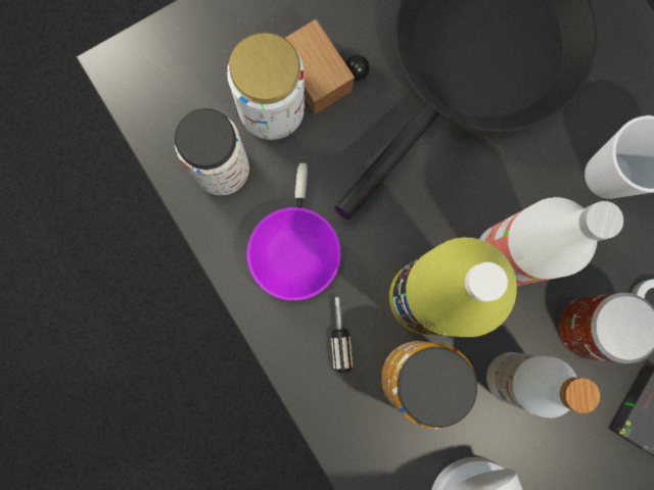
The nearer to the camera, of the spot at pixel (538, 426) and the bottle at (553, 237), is the bottle at (553, 237).
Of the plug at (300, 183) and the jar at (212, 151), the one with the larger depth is the plug.
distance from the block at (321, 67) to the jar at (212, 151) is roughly nineteen centimetres
